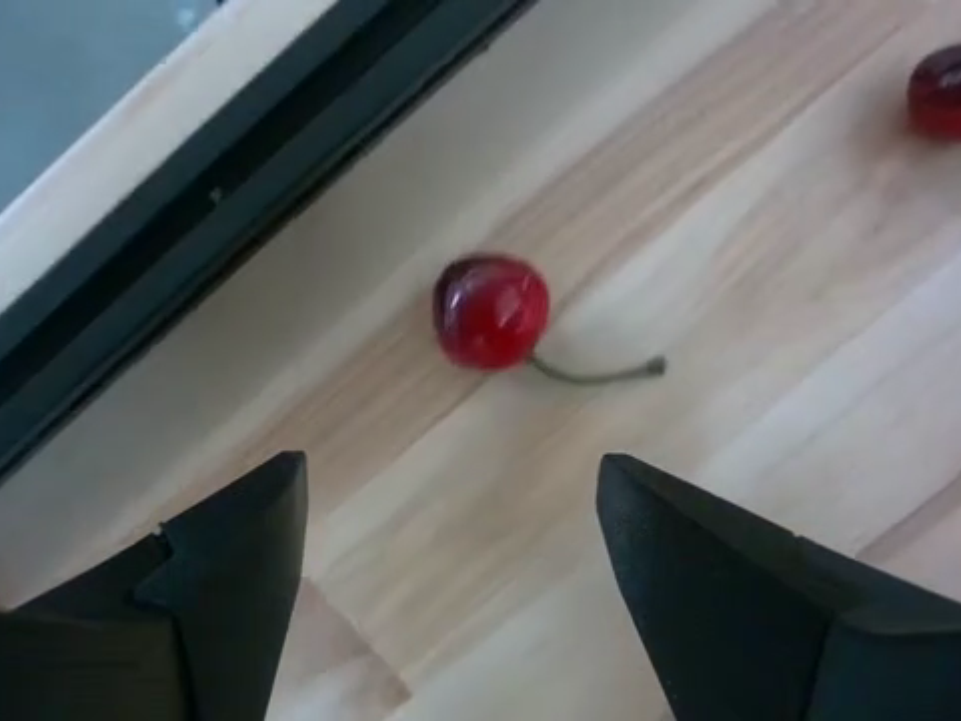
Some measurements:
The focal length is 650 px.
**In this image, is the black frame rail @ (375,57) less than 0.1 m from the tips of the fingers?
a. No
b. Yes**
b

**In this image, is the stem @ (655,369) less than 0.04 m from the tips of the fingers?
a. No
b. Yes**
a

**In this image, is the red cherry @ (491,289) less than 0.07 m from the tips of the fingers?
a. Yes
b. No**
a

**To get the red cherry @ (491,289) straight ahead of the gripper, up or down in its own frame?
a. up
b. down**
a

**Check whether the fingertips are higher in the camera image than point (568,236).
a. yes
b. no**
b

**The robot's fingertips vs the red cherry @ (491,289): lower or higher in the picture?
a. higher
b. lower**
b

